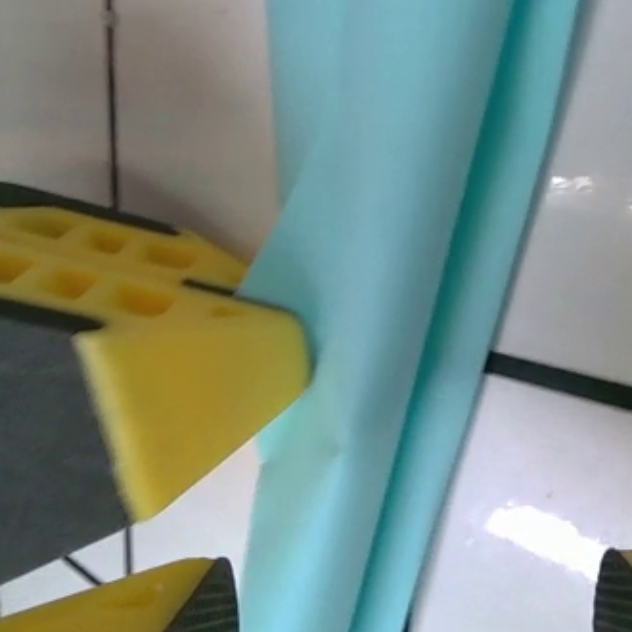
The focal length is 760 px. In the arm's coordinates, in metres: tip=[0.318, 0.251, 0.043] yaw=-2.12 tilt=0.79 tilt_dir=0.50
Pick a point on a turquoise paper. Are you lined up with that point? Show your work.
Turquoise paper: pixel (420, 27)
Where the gripper would land if lowered vertically: (552, 517)
Gap right in the image ≈ -0.010 m
Gap up in the image ≈ 0.072 m
Image right, in the arm's axes = (cos(yaw), sin(yaw)) = (cos(-2.12), sin(-2.12)) = (-0.522, -0.853)
Image up, in the arm's axes = (-sin(yaw), cos(yaw)) = (0.853, -0.522)
Move = gap right * image right + gap up * image up = -0.010 * (-0.522, -0.853) + 0.072 * (0.853, -0.522) = (0.067, -0.029) m
Goal = tip + move = (0.318, 0.251) + (0.067, -0.029) = (0.385, 0.222) m
Length of the move = sqrt(0.067^2 + (-0.029)^2) = 0.073 m
Lined up (within 0.02 m)? 0.073 >= 0.02, so no
